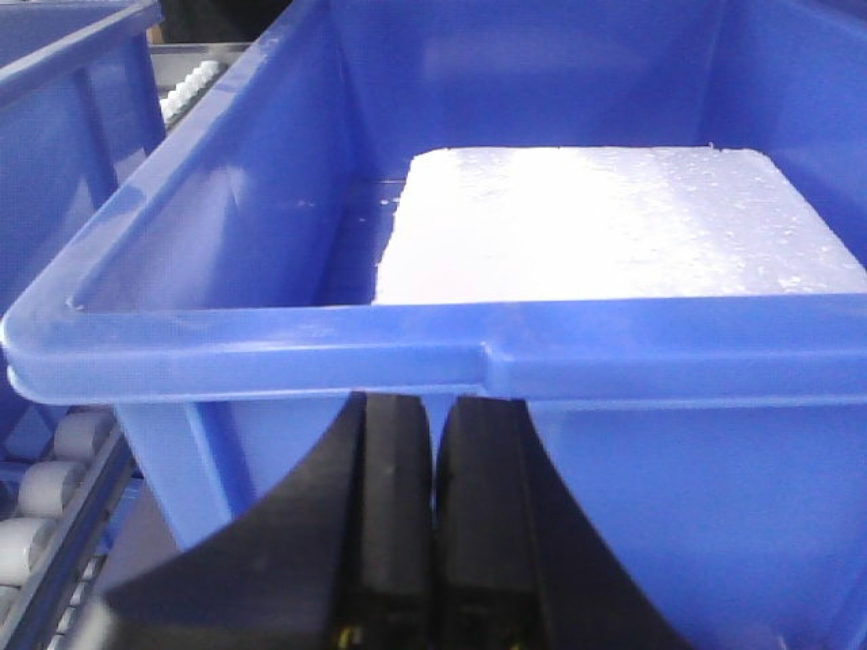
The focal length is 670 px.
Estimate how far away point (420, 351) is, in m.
0.136
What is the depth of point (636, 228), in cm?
37.2
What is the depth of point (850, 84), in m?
0.374
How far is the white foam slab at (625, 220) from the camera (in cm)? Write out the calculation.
Physical size ≈ 23.3 cm
Endpoints: (394, 227), (818, 216)
Apparent size = √((818 - 394)² + (227 - 216)²) = 424 px
Depth = focal length · physical size / apparent size = 670 · 23.3 / 424 = 36.8 cm
